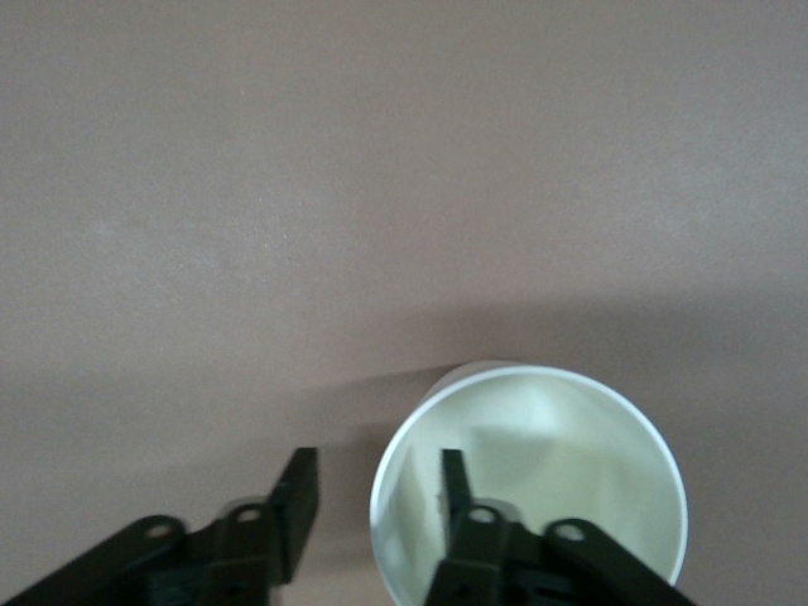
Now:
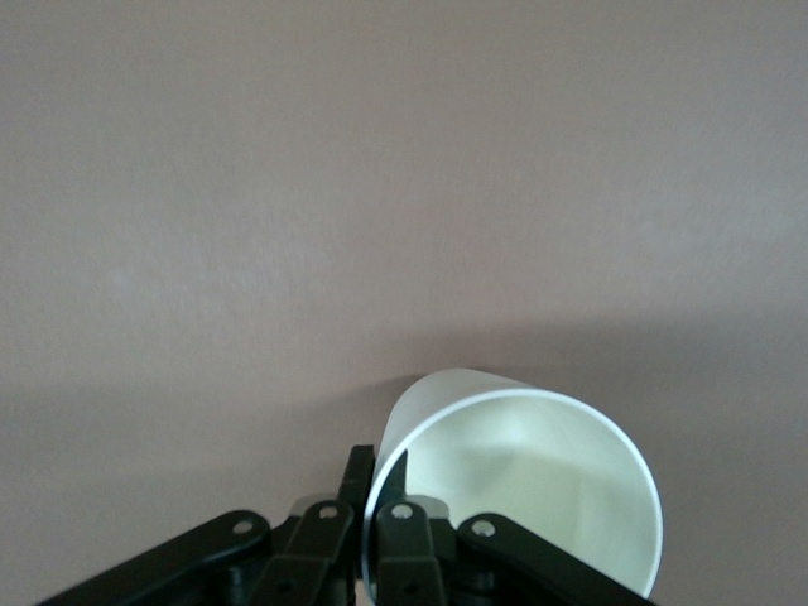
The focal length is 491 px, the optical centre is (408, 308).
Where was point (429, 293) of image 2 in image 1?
[442, 240]
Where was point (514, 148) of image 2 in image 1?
[534, 78]
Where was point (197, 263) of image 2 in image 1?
[188, 211]
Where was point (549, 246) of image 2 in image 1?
[573, 187]
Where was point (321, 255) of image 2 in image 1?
[323, 201]
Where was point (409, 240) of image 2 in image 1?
[419, 183]
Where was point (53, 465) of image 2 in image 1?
[41, 432]
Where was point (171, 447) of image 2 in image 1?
[166, 411]
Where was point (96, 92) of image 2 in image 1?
[68, 22]
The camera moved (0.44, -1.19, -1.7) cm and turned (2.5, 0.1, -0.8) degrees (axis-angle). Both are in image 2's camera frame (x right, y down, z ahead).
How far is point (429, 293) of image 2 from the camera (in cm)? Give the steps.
Same point in image 1: (442, 240)
Lens distortion: small
Without the rotation = (442, 240) rotated by (-2.5, -0.1, 0.8) degrees = (442, 262)
Disparity in y = 262 − 293 = -31 px
Pixels from centre = 262 − 308 = -46 px
Depth = (focal length × move down − pixels from centre × move ahead) / disparity = (491 × (-1.19) − (-46) × (-1.7)) / (-31) = (-584.29 − 78.2) / (-31) = -662.49 / (-31) = 21.4 cm
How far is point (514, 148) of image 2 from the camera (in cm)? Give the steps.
Same point in image 1: (534, 78)
Lens distortion: small
Without the rotation = (534, 78) rotated by (-2.5, -0.1, 0.8) degrees = (534, 105)
Disparity in y = 105 − 148 = -43 px
Pixels from centre = 105 − 308 = -203 px
Depth = (focal length × move down − pixels from centre × move ahead) / disparity = (491 × (-1.19) − (-203) × (-1.7)) / (-43) = (-584.29 − 345.1) / (-43) = -929.39 / (-43) = 21.6 cm
